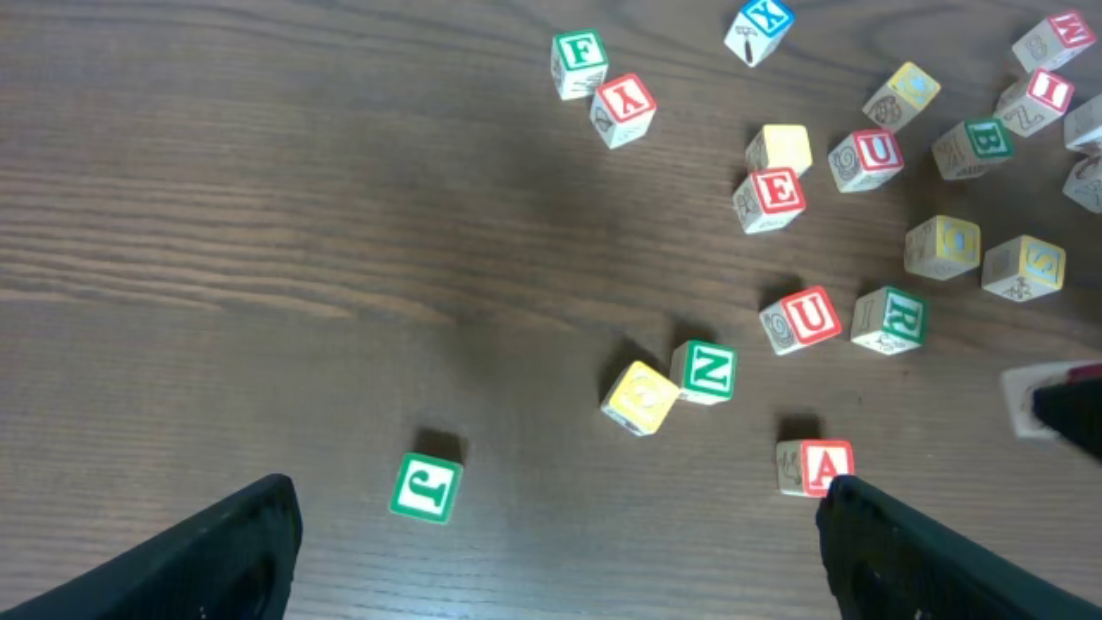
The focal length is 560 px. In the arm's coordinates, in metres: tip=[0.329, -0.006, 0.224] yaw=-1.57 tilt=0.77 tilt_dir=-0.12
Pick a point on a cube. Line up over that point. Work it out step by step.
Cube: at (426, 488)
Going straight down, the gripper lands at: (506, 492)
Offset right in the image ≈ -0.042 m
Offset up in the image ≈ 0.002 m
Image right, in the arm's axes = (cos(yaw), sin(yaw)) = (cos(-1.57), sin(-1.57)) = (0.001, -1.000)
Image up, in the arm's axes = (-sin(yaw), cos(yaw)) = (1.000, 0.001)
Move = offset right × image right + offset up × image up = -0.042 × (0.001, -1.000) + 0.002 × (1.000, 0.001) = (0.002, 0.042) m
New position = tip + move = (0.329, -0.006) + (0.002, 0.042) = (0.331, 0.036) m
Length of the move = √(0.002² + 0.042²) = 0.042 m
Already lined up (within 0.02 m)? 0.042 ≥ 0.02, so no
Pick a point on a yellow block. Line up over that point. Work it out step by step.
Yellow block: at (913, 83)
Going straight down, the gripper lands at: (506, 492)
Offset right in the image ≈ 0.271 m
Offset up in the image ≈ 0.272 m
Image right, in the arm's axes = (cos(yaw), sin(yaw)) = (cos(-1.57), sin(-1.57)) = (0.001, -1.000)
Image up, in the arm's axes = (-sin(yaw), cos(yaw)) = (1.000, 0.001)
Move = offset right × image right + offset up × image up = 0.271 × (0.001, -1.000) + 0.272 × (1.000, 0.001) = (0.272, -0.271) m
New position = tip + move = (0.329, -0.006) + (0.272, -0.271) = (0.601, -0.277) m
Length of the move = √(0.272² + (-0.271)²) = 0.384 m
Already lined up (within 0.02 m)? 0.384 ≥ 0.02, so no
